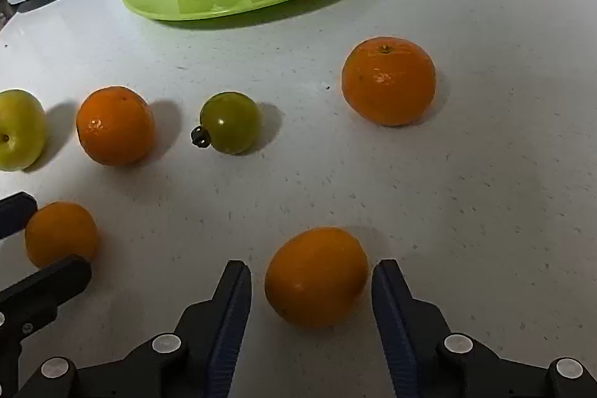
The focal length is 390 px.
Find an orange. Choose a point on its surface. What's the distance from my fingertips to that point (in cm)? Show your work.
Where the fingertips would meet: at (313, 273), depth ≈ 12.9 cm
Orange: at (387, 78), depth ≈ 15.4 cm
Forward = object depth - fingertip depth = 15.4 - 12.9 = 2.5 cm
Right of the fingertips ≈ 3.0 cm
Down from the fingertips ≈ -7.3 cm
Distance = √(forward² + right² + down²) = √(2.5² + 3.0² + (-7.3)²) = 8.3 cm
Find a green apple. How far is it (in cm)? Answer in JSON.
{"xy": [10, 123], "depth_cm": 16.8}
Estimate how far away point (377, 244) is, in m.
0.146
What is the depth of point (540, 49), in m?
0.197
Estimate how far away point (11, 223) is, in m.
0.140
